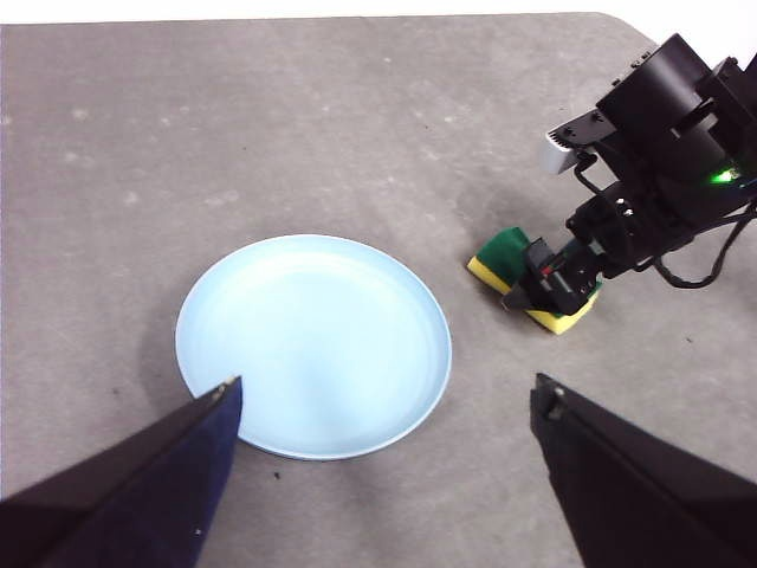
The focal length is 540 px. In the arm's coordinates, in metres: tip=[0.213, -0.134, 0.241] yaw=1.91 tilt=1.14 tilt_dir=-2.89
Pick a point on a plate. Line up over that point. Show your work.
Plate: pixel (332, 334)
Where the gripper would land: below the picture
Error right in the picture ≈ -0.004 m
Error up in the picture ≈ 0.192 m
Picture right, in the arm's axes = (cos(yaw), sin(yaw)) = (cos(1.91), sin(1.91)) = (-0.333, 0.943)
Picture up, in the arm's axes = (-sin(yaw), cos(yaw)) = (-0.943, -0.333)
Move = error right × picture right + error up × picture up = -0.004 × (-0.333, 0.943) + 0.192 × (-0.943, -0.333) = (-0.180, -0.068) m
Target = tip + move = (0.213, -0.134) + (-0.180, -0.068) = (0.033, -0.202) m
Distance to move = √((-0.180)² + (-0.068)²) = 0.192 m
Lined up already (within 0.02 m)? 0.192 ≥ 0.02, so no
